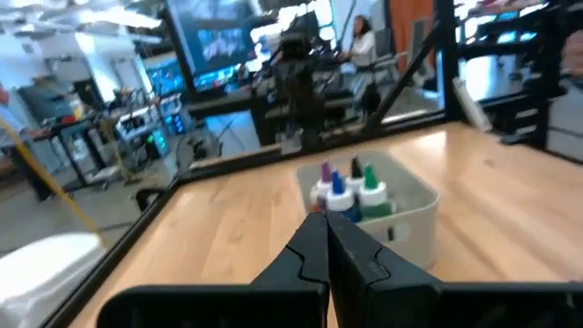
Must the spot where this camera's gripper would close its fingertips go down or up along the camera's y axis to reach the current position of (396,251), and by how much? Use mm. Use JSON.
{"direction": "down", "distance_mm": 65}

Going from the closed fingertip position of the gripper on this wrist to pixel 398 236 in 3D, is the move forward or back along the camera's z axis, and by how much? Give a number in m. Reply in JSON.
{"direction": "forward", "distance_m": 0.181}

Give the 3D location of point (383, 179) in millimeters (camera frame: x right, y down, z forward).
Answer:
(131, 19, 430)

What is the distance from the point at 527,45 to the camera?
719mm

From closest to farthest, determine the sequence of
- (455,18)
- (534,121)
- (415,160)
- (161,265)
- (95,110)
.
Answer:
(161,265)
(415,160)
(455,18)
(534,121)
(95,110)

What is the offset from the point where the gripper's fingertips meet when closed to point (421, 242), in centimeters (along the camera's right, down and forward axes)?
(11.7, 5.6, 18.4)

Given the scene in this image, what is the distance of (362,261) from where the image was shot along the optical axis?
6.8 centimetres

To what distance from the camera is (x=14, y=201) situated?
4.12m

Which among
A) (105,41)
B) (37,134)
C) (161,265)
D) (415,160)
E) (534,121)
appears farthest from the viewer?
(105,41)

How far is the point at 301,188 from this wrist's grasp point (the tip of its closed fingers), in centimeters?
32.2

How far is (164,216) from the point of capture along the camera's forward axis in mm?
603

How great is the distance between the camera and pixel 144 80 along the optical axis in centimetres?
469.6

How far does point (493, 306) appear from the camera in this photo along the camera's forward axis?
0.118 ft

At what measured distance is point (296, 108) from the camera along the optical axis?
721mm

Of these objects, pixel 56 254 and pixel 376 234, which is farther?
pixel 56 254

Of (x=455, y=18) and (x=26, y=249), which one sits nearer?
(x=455, y=18)

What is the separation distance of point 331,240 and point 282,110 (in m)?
1.00

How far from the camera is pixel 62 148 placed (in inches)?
146.73

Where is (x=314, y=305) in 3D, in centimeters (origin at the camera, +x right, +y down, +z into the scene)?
(0.3, 1.7, 3.6)

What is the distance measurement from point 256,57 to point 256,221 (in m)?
1.39

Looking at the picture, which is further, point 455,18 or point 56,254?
point 56,254

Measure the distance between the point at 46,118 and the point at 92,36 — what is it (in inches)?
63.03

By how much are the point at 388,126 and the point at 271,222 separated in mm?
440

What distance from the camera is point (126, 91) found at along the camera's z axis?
15.063 ft

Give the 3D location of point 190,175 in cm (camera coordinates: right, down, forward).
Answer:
(-26.8, 2.1, 76.8)

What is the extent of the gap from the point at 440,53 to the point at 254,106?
0.66 meters

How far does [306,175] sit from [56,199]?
4607mm
